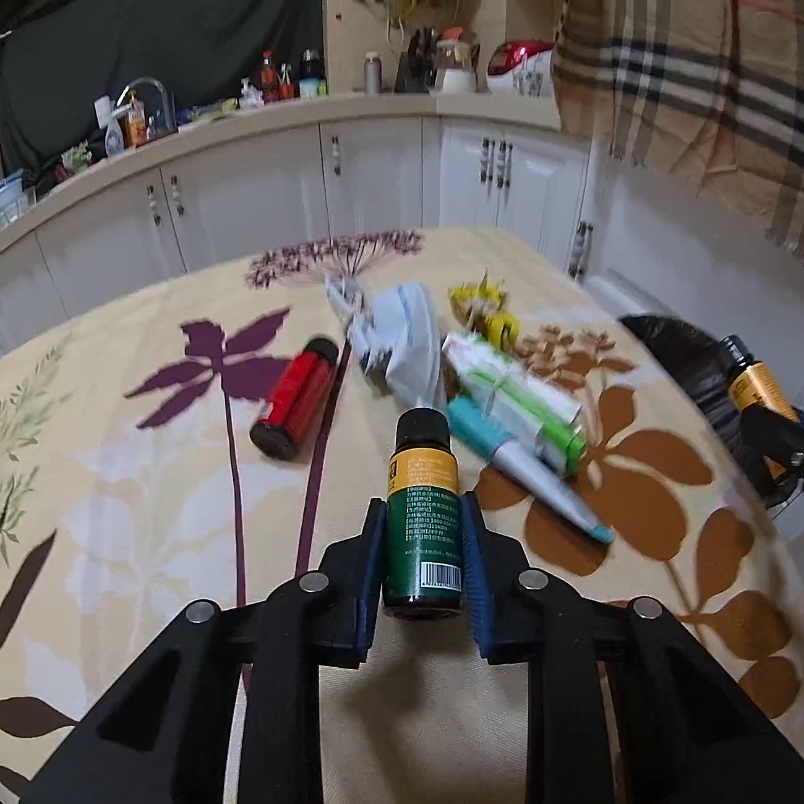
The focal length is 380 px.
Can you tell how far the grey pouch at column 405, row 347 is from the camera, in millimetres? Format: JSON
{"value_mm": 168}
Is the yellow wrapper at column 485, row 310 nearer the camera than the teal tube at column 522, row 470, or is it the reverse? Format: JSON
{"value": "teal tube"}
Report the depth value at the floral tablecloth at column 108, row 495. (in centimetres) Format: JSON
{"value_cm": 14.4}
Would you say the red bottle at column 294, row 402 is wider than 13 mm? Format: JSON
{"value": true}
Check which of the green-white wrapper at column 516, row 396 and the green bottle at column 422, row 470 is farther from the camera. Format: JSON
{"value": "green-white wrapper"}
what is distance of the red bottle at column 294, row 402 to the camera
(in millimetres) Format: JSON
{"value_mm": 161}
